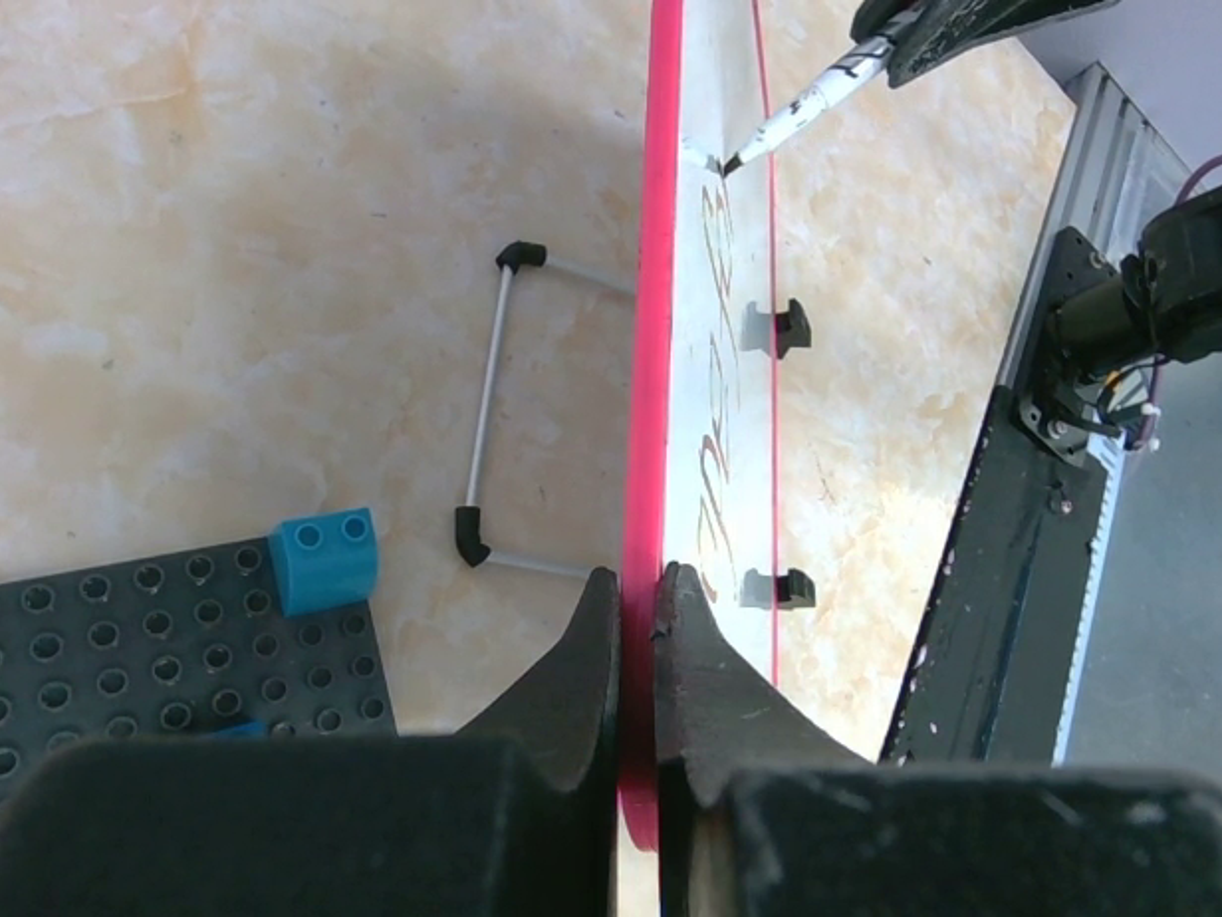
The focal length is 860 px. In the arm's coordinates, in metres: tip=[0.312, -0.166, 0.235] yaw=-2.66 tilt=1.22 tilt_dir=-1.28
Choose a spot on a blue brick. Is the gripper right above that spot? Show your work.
Blue brick: pixel (324, 550)
Where the gripper would land: (389, 676)
Gap right in the image: about -0.034 m
Gap up in the image: about 0.038 m
Image right, in the arm's axes = (cos(yaw), sin(yaw)) = (cos(-2.66), sin(-2.66)) = (-0.886, -0.463)
Image up, in the arm's axes = (-sin(yaw), cos(yaw)) = (0.463, -0.886)
Move = gap right * image right + gap up * image up = -0.034 * (-0.886, -0.463) + 0.038 * (0.463, -0.886) = (0.048, -0.018) m
Goal = tip + move = (0.312, -0.166) + (0.048, -0.018) = (0.360, -0.184) m
Length of the move = sqrt(0.048^2 + (-0.018)^2) = 0.051 m
Lined up (within 0.02 m)? 0.051 >= 0.02, so no
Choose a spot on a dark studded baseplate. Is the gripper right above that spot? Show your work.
Dark studded baseplate: pixel (149, 646)
Where the gripper would land: (389, 676)
Gap right in the image: about -0.084 m
Gap up in the image: about 0.006 m
Image right, in the arm's axes = (cos(yaw), sin(yaw)) = (cos(-2.66), sin(-2.66)) = (-0.886, -0.463)
Image up, in the arm's axes = (-sin(yaw), cos(yaw)) = (0.463, -0.886)
Move = gap right * image right + gap up * image up = -0.084 * (-0.886, -0.463) + 0.006 * (0.463, -0.886) = (0.077, 0.034) m
Goal = tip + move = (0.312, -0.166) + (0.077, 0.034) = (0.389, -0.132) m
Length of the move = sqrt(0.077^2 + 0.034^2) = 0.084 m
Lined up (within 0.02 m)? 0.084 >= 0.02, so no
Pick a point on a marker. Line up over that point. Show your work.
Marker: pixel (861, 64)
Where the gripper would land: (389, 676)
Gap right in the image: about 0.077 m
Gap up in the image: about 0.157 m
Image right, in the arm's axes = (cos(yaw), sin(yaw)) = (cos(-2.66), sin(-2.66)) = (-0.886, -0.463)
Image up, in the arm's axes = (-sin(yaw), cos(yaw)) = (0.463, -0.886)
Move = gap right * image right + gap up * image up = 0.077 * (-0.886, -0.463) + 0.157 * (0.463, -0.886) = (0.004, -0.175) m
Goal = tip + move = (0.312, -0.166) + (0.004, -0.175) = (0.316, -0.341) m
Length of the move = sqrt(0.004^2 + (-0.175)^2) = 0.175 m
Lined up before moving (within 0.02 m)? 0.175 >= 0.02, so no
